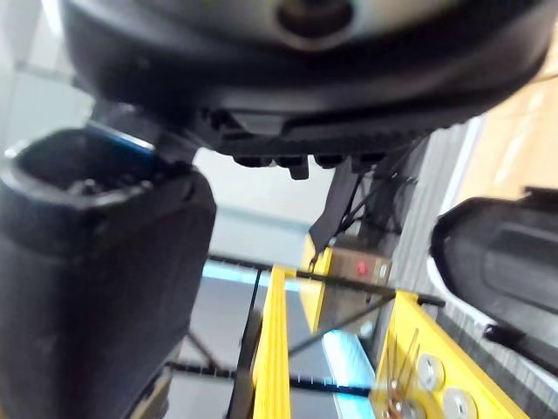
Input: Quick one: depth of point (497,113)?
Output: The camera is 31.9 cm from point (497,113).
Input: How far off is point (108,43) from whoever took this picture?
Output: About 4.5 cm.
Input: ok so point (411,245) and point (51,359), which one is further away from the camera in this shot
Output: Point (411,245) is further away.
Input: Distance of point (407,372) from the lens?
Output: Its depth is about 89.1 cm.
